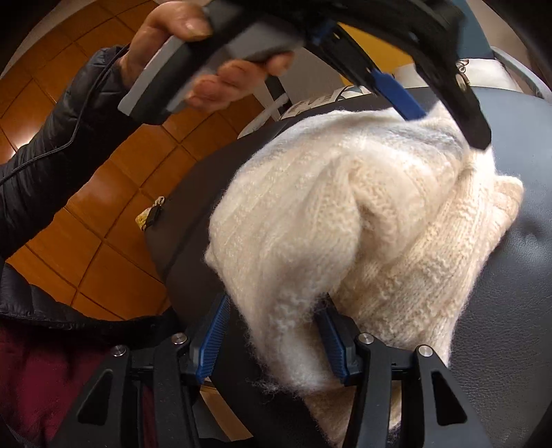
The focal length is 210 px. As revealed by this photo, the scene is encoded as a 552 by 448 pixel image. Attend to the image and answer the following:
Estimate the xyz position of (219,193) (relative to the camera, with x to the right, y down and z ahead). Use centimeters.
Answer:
(-11.8, -10.8, 47.3)

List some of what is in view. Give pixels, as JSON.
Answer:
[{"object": "sweater", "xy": [362, 234]}]

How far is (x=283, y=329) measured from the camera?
0.098 m

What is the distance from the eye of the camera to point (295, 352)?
9.7 centimetres

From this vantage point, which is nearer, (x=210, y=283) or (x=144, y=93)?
(x=144, y=93)

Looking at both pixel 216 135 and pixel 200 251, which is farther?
pixel 216 135

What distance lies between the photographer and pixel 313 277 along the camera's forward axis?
91mm

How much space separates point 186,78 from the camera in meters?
0.100

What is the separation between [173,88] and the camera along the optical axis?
101mm

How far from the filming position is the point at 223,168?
624 millimetres

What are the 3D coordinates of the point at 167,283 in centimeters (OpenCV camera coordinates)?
(-19.3, 8.1, 35.7)

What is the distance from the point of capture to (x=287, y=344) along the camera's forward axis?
9.8 cm

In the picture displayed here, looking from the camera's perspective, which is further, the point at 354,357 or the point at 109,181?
the point at 109,181

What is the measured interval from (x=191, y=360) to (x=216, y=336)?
0.022 metres

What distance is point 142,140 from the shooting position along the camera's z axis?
105.2 cm

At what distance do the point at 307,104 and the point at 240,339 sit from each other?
0.972 m

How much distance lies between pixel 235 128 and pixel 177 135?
1.515 feet

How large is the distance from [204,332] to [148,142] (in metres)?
1.409
